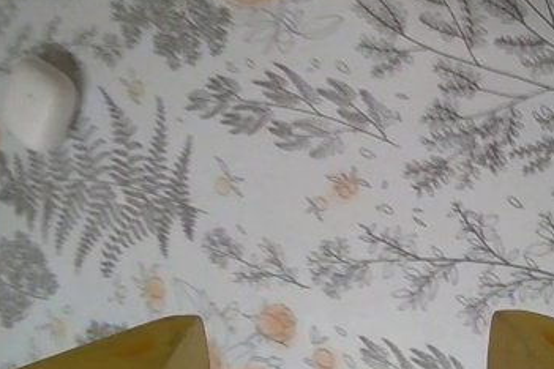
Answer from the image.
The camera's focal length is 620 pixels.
The left/right displacement of the case located at 40,98 relative to the tool tip is 158 mm to the left.
Along the tool axis, the case located at 40,98 sits beyond the tool tip by 226 mm.
